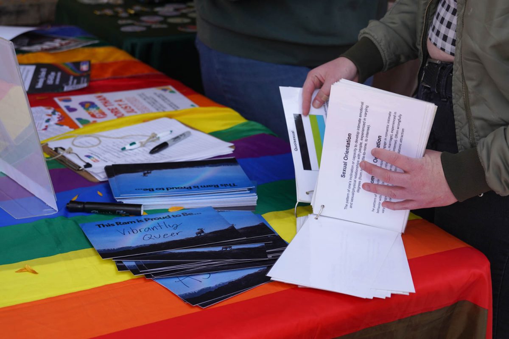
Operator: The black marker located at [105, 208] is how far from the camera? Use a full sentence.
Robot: The distance between the camera and the black marker located at [105, 208] comes out to 1.25 m.
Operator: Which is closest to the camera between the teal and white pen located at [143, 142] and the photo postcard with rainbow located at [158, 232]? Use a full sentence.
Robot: Of the two, the teal and white pen located at [143, 142] and the photo postcard with rainbow located at [158, 232], the one nearest the camera is the photo postcard with rainbow.
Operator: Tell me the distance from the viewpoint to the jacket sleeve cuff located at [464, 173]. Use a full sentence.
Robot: Looking through the camera, the jacket sleeve cuff located at [464, 173] is about 1.13 m away.
